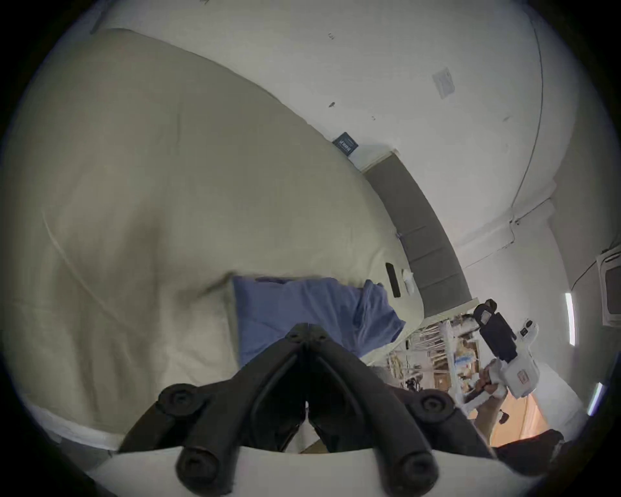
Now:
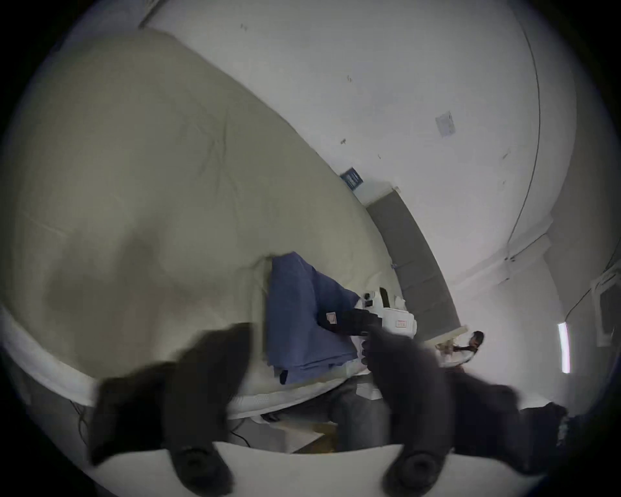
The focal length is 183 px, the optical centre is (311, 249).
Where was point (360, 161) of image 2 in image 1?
[353, 126]
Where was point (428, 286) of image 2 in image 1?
[436, 257]
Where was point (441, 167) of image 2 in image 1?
[442, 127]
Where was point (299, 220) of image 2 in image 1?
[282, 207]
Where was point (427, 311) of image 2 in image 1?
[436, 284]
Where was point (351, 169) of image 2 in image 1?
[345, 134]
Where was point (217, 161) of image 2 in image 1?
[167, 157]
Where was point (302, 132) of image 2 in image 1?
[285, 101]
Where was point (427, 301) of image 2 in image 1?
[436, 273]
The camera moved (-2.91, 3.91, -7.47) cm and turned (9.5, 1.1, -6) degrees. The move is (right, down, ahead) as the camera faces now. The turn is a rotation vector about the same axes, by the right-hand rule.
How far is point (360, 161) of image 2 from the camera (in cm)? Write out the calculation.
Match in image 1: (353, 126)
Lens distortion: too large to triangulate
Estimated depth ~ 123.0 cm
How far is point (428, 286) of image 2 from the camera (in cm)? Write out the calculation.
Match in image 1: (436, 257)
Lens distortion: too large to triangulate
Estimated depth ~ 91.9 cm
